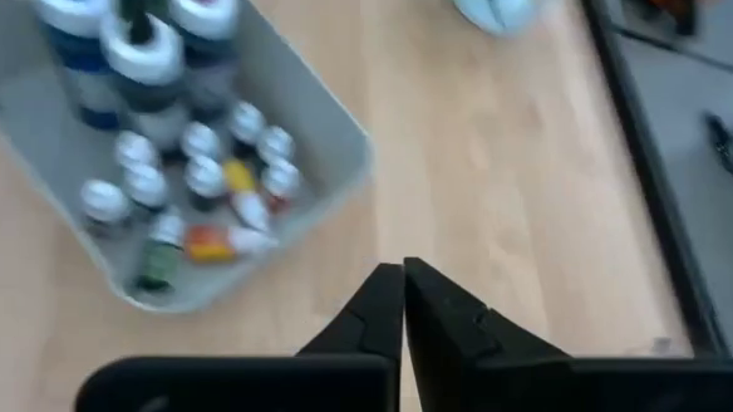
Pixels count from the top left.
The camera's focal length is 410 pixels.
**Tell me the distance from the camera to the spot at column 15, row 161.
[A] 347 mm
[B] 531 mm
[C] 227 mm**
[C]

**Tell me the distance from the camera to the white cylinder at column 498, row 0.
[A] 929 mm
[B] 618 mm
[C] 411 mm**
[C]

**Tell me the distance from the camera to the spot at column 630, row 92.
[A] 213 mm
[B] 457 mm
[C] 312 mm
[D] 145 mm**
[B]

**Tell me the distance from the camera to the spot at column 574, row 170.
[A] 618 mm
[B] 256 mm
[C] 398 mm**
[C]

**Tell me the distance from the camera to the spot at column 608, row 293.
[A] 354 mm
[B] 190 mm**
[A]

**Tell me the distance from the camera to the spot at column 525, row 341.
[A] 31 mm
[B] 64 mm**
[B]

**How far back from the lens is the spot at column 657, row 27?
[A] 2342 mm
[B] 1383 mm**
[A]

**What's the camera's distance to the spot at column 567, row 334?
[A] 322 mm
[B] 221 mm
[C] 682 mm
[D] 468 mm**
[A]

